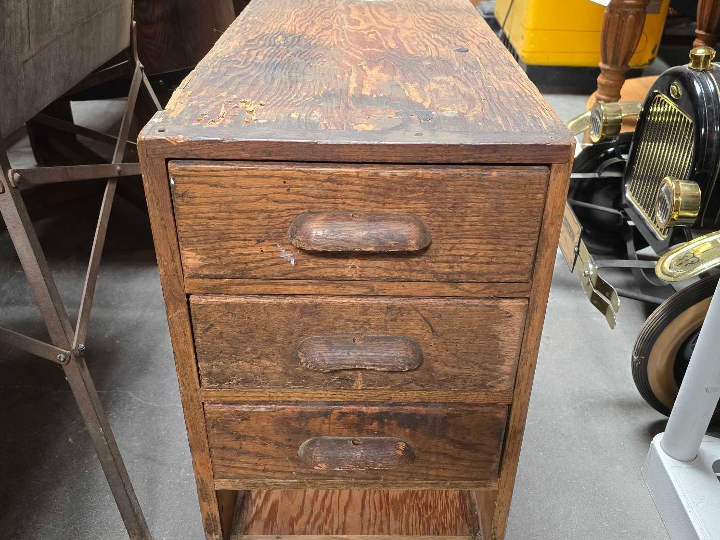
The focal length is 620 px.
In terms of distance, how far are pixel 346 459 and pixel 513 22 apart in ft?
8.96

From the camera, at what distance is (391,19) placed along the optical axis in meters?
1.05

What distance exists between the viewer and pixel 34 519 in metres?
1.02

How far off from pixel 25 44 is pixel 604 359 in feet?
4.06

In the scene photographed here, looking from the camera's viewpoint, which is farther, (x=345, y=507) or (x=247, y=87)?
(x=345, y=507)

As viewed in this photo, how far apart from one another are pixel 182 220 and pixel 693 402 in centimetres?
81

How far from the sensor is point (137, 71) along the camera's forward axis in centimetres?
134

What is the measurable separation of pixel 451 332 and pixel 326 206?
209 mm

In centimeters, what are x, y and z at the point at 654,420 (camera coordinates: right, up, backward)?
(59, -30, -123)

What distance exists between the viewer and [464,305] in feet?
2.26

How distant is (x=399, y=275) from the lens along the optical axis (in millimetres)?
666

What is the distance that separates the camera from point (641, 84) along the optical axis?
2.24 metres

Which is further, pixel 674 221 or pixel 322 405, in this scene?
pixel 674 221

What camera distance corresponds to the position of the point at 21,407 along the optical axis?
1.24m

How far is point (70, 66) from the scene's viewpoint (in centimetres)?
98

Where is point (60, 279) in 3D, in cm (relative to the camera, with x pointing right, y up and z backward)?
(-78, -3, -163)

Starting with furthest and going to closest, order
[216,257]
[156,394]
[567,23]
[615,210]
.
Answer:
[567,23]
[615,210]
[156,394]
[216,257]

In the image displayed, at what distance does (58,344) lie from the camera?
2.73 ft

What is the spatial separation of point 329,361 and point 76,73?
0.67 metres

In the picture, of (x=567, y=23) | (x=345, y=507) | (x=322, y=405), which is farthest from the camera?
(x=567, y=23)

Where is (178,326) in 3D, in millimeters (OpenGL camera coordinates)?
(-204, -64, -698)

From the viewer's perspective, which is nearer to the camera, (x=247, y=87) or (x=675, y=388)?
(x=247, y=87)

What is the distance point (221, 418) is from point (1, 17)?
0.52 metres
